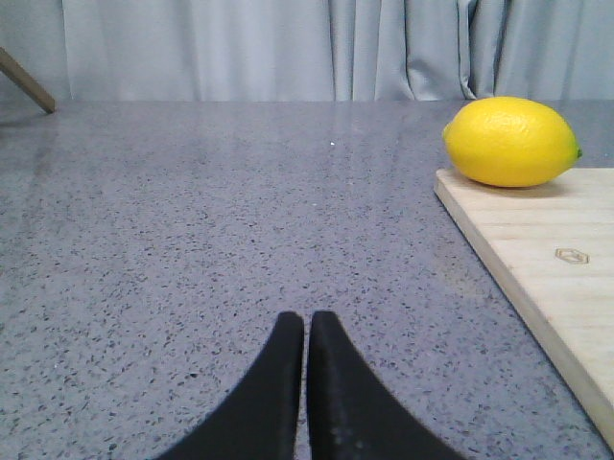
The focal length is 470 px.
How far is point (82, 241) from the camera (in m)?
0.317
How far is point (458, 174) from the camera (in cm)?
37.6
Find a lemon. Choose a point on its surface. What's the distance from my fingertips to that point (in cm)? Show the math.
Where the fingertips would meet: pixel (305, 345), depth: about 11.6 cm
Lemon: pixel (506, 141), depth: about 31.8 cm
Forward = object depth - fingertip depth = 31.8 - 11.6 = 20.2 cm
Right of the fingertips: about 13.3 cm
Down from the fingertips: about -7.9 cm
Distance = sqrt(forward^2 + right^2 + down^2) = sqrt(20.2^2 + 13.3^2 + (-7.9)^2) = 25.4 cm
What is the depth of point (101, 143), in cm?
50.9
